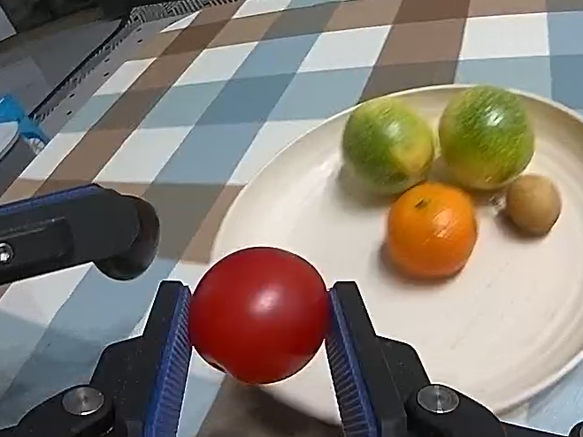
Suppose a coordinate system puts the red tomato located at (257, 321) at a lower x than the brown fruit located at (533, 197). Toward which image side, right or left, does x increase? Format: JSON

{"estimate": "right"}

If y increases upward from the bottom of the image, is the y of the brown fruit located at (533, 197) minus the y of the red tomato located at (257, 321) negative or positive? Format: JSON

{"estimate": "positive"}

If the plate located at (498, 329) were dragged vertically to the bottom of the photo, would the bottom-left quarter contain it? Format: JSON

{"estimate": "no"}

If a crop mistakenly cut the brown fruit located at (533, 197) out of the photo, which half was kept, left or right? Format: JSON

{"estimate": "left"}

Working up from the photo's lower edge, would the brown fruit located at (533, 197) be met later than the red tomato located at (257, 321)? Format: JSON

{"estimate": "yes"}

